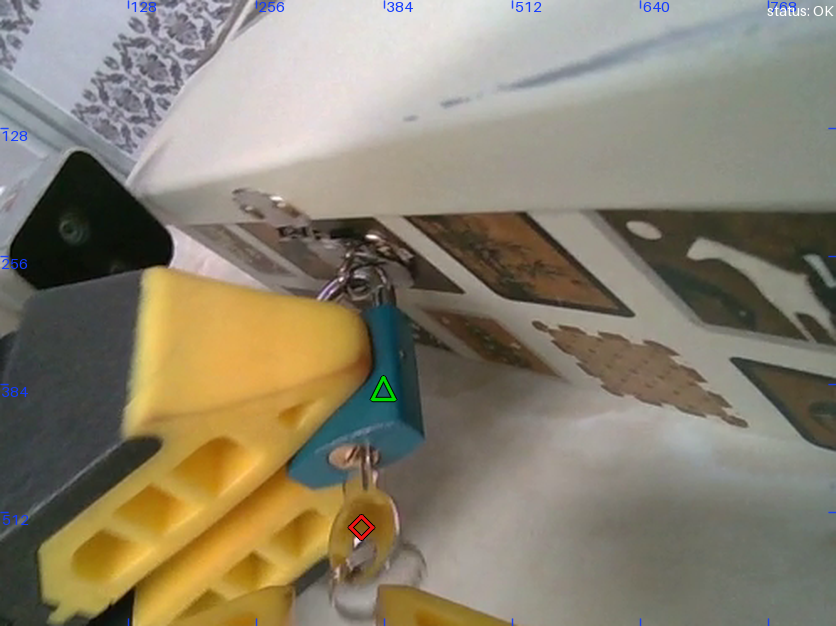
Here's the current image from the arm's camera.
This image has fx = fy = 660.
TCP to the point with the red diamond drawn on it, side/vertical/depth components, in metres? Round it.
0.00 m to the right, 0.00 m up, 0.02 m forward
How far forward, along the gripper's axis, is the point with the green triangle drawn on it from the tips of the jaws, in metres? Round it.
0.02 m
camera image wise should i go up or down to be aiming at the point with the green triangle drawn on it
Up
